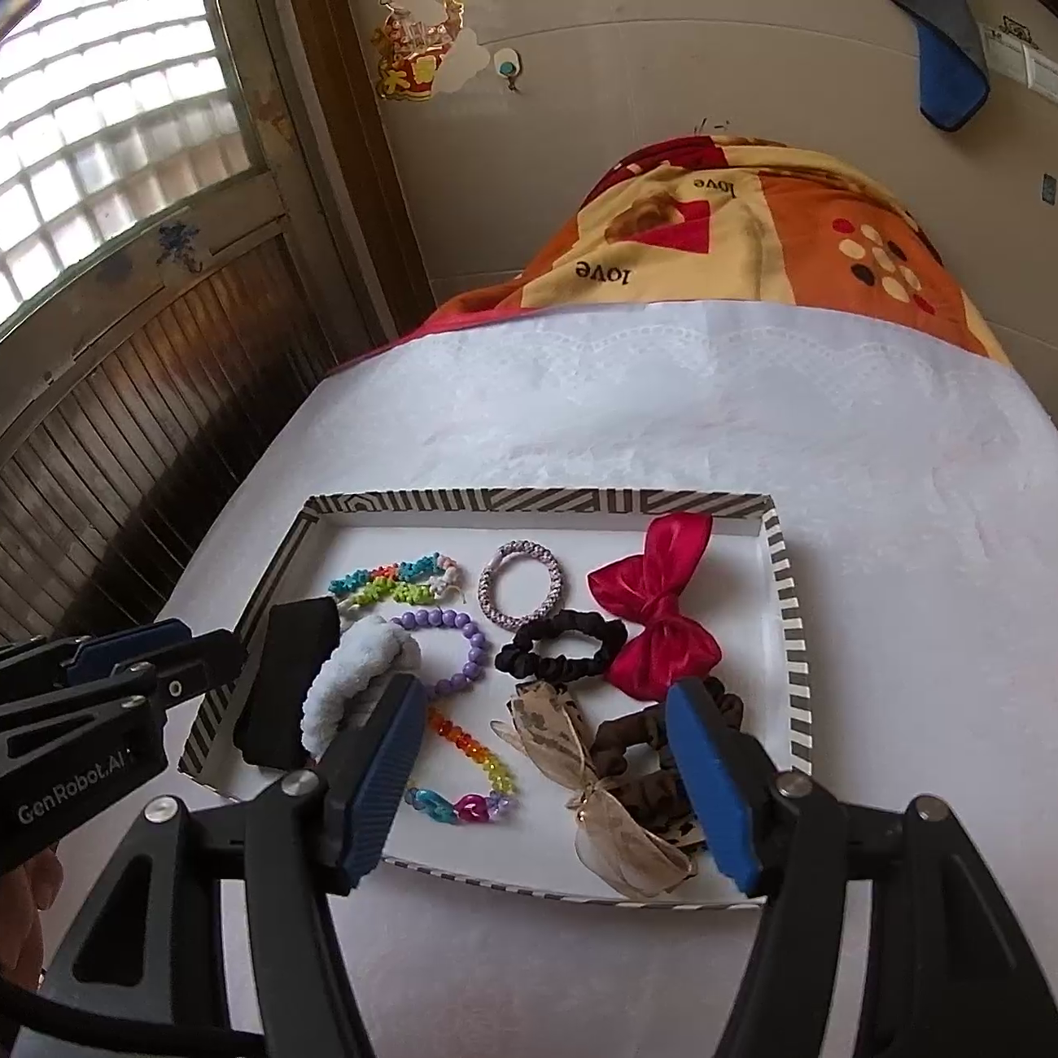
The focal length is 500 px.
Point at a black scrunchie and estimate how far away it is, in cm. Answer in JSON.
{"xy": [516, 659], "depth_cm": 25.7}
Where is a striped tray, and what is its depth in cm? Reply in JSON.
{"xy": [742, 596], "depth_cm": 27.8}
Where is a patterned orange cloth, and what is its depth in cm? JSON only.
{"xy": [692, 218], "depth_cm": 45.5}
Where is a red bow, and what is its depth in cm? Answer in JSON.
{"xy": [638, 589], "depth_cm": 27.6}
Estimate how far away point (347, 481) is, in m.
0.412
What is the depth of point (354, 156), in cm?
52.4
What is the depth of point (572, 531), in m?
0.330
